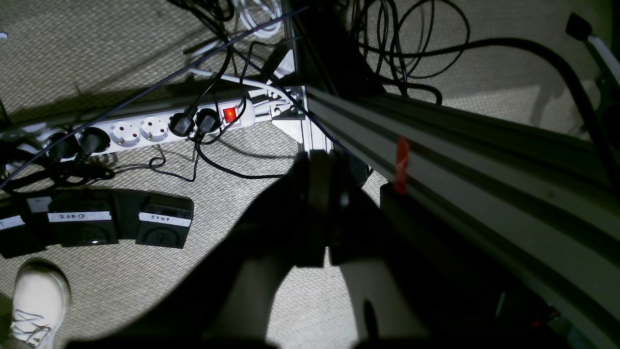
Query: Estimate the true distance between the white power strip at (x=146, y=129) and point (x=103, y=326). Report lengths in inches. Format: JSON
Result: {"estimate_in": 23.2}
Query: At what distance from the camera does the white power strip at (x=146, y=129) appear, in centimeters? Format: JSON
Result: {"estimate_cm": 43.0}
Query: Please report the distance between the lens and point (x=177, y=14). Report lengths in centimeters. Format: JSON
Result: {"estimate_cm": 45.3}
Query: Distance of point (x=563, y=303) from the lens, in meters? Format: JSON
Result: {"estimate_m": 0.116}
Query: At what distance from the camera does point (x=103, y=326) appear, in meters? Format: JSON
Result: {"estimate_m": 0.670}
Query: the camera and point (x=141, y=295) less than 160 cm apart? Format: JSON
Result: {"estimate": true}
